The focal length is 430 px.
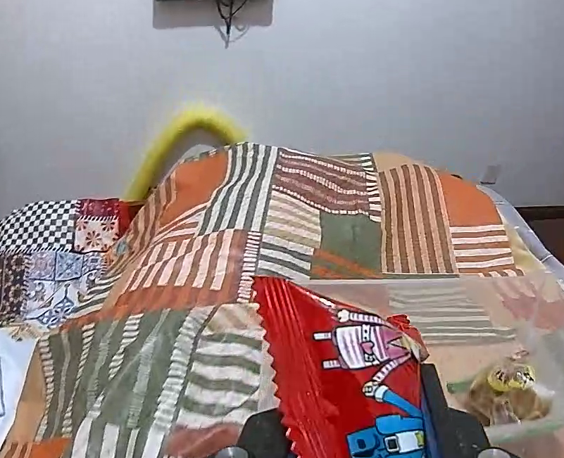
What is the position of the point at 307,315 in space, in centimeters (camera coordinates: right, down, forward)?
(0.6, 2.0, 10.0)

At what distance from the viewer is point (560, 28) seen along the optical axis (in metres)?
1.511

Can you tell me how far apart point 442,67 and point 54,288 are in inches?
60.17

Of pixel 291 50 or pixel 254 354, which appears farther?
pixel 291 50

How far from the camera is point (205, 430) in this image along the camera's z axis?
29.7 cm

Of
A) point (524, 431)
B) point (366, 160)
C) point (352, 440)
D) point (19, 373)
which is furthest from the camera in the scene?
point (366, 160)

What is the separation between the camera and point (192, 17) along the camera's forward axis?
52.71 inches

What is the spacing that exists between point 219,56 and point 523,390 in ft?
4.662

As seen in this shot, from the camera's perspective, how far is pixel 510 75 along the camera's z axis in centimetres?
160.2

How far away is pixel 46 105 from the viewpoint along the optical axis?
1.364 meters

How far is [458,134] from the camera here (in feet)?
5.606

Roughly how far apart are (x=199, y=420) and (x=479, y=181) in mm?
1852

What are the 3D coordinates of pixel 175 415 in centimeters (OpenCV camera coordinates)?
(-8.7, 14.0, 30.7)

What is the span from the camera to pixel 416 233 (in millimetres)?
696

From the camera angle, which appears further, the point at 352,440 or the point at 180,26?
the point at 180,26

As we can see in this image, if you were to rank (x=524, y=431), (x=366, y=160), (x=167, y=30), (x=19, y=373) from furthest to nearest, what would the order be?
(x=167, y=30), (x=366, y=160), (x=19, y=373), (x=524, y=431)

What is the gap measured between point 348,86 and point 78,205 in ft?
3.446

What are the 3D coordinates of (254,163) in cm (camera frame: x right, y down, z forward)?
(-5.1, -11.6, 76.9)

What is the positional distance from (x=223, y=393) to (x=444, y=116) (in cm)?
162.5

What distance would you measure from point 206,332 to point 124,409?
0.104 m

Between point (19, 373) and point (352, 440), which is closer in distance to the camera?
point (352, 440)

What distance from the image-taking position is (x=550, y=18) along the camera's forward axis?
1486mm

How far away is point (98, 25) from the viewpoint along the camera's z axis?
1286 millimetres
